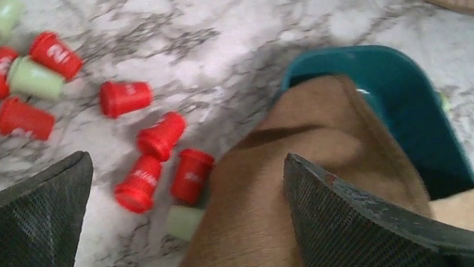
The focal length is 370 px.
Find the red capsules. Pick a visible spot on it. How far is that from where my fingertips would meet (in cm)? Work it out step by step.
Where the fingertips would meet: at (174, 160), depth ~ 15.0 cm
Red capsules: at (162, 135), depth ~ 32.2 cm
Forward = object depth - fingertip depth = 32.2 - 15.0 = 17.2 cm
Right of the fingertips ~ -1.8 cm
Down from the fingertips ~ -0.1 cm
Total distance = sqrt(forward**2 + right**2 + down**2) = sqrt(17.2**2 + (-1.8)**2 + (-0.1)**2) = 17.3 cm
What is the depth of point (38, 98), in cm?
34.4
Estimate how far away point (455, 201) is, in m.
0.295
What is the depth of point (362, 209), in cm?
8.8
